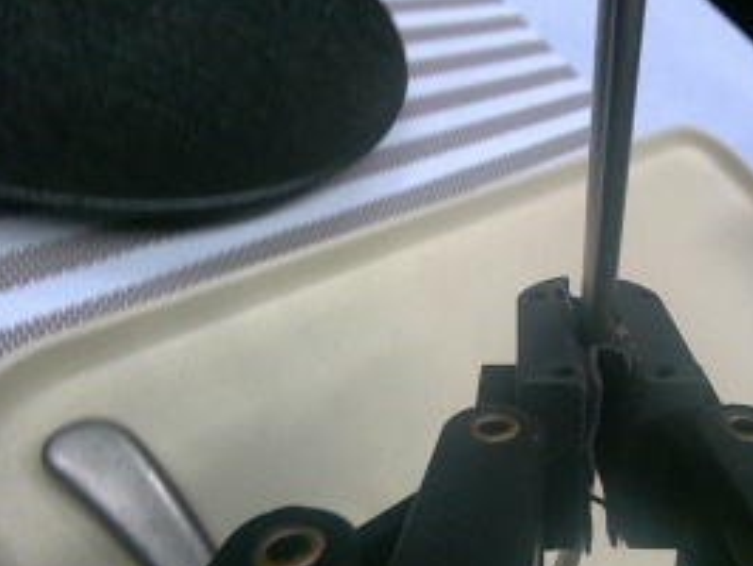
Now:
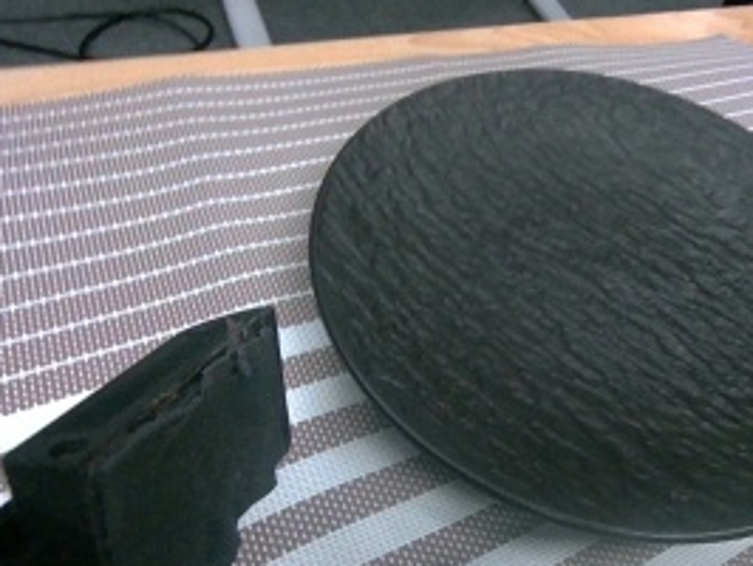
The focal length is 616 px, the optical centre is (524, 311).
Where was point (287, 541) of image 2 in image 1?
out of view
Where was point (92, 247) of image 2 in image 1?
out of view
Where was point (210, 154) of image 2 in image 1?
out of view
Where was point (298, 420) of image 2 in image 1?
out of view
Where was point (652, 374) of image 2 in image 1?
[143, 105]
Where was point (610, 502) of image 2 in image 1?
[37, 179]
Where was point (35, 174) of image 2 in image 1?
out of view
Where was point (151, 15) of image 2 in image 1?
out of view
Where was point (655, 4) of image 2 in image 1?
out of view
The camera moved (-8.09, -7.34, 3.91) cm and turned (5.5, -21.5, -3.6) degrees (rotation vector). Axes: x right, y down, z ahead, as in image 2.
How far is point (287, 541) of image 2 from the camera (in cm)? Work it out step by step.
Match in image 1: out of view, so can't triangulate
Depth by eye: about 15.8 cm
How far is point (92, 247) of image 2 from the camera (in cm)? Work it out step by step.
Match in image 1: out of view, so can't triangulate
Depth by eye: about 20.1 cm
